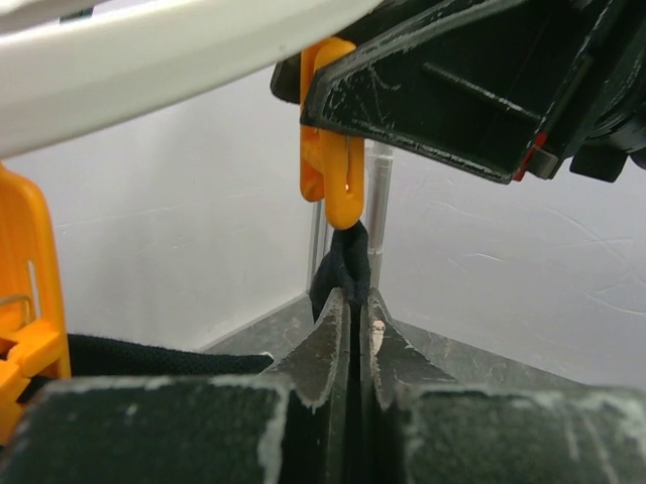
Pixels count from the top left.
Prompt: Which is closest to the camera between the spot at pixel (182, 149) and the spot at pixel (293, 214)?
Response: the spot at pixel (182, 149)

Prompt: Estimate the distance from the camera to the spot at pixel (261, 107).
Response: 75.2 centimetres

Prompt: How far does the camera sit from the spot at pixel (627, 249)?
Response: 65.8 centimetres

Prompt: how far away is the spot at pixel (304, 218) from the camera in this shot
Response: 92.5 centimetres

